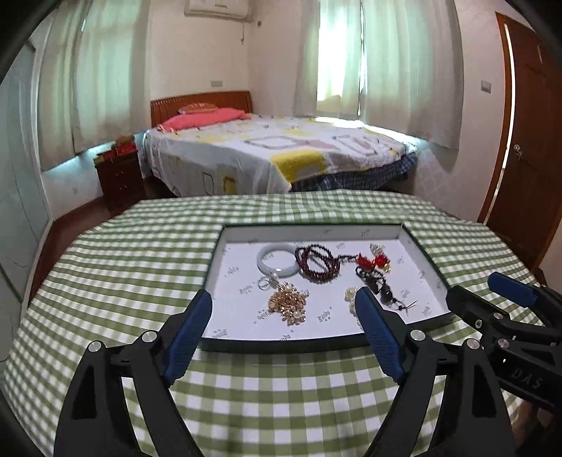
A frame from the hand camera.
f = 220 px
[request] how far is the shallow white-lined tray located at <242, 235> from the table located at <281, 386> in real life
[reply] 24.9 cm
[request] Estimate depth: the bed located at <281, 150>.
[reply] 67.1 cm
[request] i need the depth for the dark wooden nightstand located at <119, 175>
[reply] 153.6 cm
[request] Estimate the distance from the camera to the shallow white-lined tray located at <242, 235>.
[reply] 36.3 cm
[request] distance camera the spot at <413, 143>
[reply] 140.5 cm
